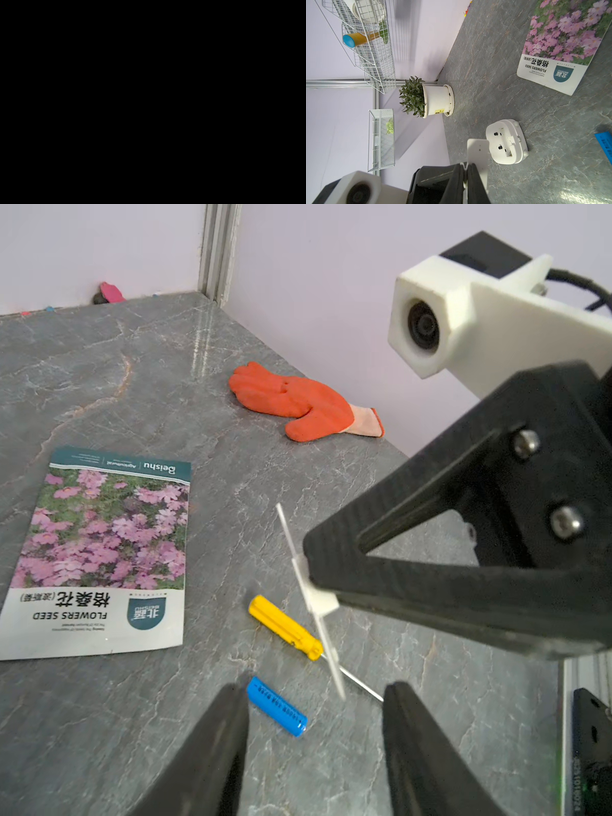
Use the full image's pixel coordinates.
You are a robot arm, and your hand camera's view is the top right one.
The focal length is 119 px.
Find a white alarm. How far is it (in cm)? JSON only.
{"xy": [506, 141], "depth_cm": 26.0}
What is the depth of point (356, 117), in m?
0.674
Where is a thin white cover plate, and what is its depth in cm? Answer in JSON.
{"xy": [477, 152], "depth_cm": 9.8}
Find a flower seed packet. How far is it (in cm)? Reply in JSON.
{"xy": [565, 42], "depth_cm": 18.3}
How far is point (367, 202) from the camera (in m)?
0.100
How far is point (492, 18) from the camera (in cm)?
32.9
